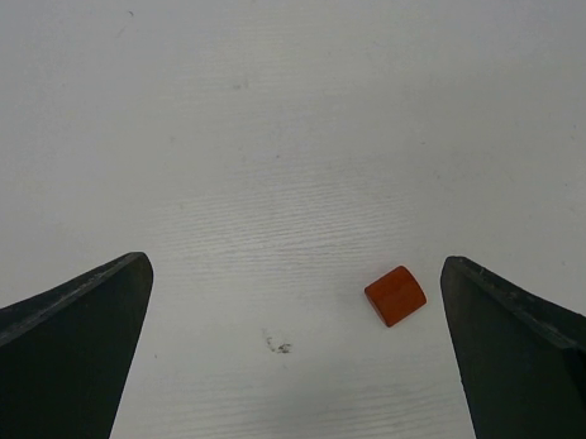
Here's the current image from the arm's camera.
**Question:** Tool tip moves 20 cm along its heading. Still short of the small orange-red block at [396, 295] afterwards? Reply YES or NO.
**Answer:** NO

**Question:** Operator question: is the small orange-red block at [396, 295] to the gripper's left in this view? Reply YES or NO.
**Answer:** NO

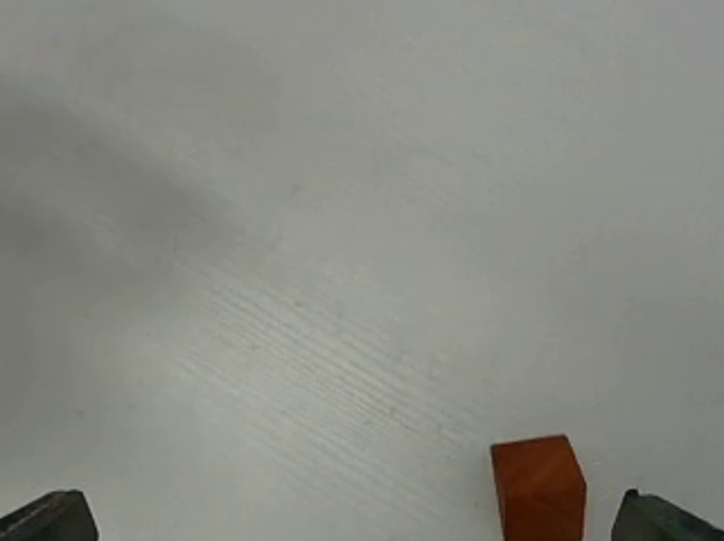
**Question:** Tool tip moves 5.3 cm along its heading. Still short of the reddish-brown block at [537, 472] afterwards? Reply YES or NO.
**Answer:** YES

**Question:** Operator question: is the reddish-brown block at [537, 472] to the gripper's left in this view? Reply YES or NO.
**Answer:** NO

